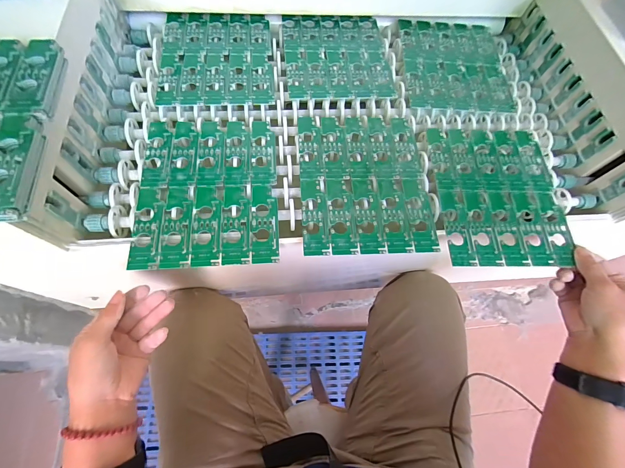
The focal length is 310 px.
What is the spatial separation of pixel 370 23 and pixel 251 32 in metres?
0.213

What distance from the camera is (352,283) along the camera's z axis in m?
0.653

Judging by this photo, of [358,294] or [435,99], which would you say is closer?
[435,99]

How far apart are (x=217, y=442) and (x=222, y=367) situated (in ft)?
0.306

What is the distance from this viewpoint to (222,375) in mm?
455

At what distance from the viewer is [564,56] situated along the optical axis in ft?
1.617

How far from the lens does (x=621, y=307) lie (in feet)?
1.118

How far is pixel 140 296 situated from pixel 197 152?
195mm

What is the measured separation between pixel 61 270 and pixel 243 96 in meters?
0.409

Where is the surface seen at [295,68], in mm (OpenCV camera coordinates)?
(-28, -265, 489)

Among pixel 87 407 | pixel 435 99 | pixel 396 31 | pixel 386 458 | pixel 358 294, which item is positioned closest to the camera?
pixel 87 407

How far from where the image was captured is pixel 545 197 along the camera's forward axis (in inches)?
16.65

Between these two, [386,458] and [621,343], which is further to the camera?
[386,458]

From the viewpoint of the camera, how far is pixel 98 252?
550mm

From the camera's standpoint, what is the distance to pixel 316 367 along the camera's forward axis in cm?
113.8

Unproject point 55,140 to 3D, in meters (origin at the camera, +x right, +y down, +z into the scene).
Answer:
(-0.283, -0.102, 0.335)

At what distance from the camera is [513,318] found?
1.370 m

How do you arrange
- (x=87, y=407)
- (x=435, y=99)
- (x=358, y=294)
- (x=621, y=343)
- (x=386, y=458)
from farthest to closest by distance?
1. (x=358, y=294)
2. (x=435, y=99)
3. (x=386, y=458)
4. (x=621, y=343)
5. (x=87, y=407)

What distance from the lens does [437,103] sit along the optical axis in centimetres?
48.0

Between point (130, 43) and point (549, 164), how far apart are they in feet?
2.304

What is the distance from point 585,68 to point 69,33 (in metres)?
0.713

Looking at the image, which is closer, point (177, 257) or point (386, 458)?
point (177, 257)

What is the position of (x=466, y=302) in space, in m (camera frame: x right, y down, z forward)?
(0.693, 0.308, 1.378)
